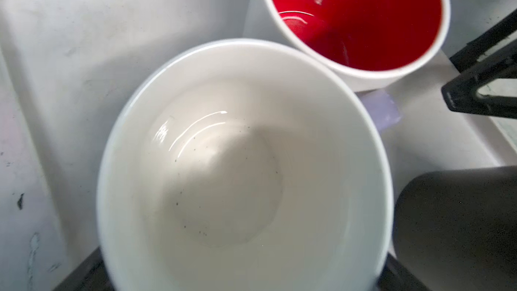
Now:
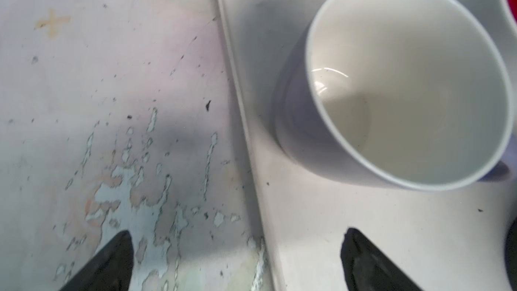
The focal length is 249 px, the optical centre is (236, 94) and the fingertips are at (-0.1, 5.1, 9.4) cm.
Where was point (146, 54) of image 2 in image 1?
out of view
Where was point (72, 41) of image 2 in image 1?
out of view
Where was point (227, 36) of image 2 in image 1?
[29, 106]
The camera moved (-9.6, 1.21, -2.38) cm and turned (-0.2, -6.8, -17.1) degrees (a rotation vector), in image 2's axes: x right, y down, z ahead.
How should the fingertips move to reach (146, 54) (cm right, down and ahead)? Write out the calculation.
Same point in image 1: out of view, so can't triangulate
Depth ≈ 18.5 cm
Right of the camera ≈ -6.7 cm
Down from the camera ≈ -2.8 cm
Offset = (right, down, depth) - fingertips = (-6.7, -2.8, 18.5) - (-0.1, 5.1, 9.4) = (-6.6, -7.9, 9.1) cm
Between the fingers? no
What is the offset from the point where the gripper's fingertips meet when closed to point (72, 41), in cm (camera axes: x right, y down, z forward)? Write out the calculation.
Same point in image 1: out of view, so can't triangulate
Depth ≈ 18.2 cm
Right of the camera ≈ -12.0 cm
Down from the camera ≈ -3.7 cm
Offset = (right, down, depth) - fingertips = (-12.0, -3.7, 18.2) - (-0.1, 5.1, 9.4) = (-11.9, -8.8, 8.8) cm
Between the fingers? no
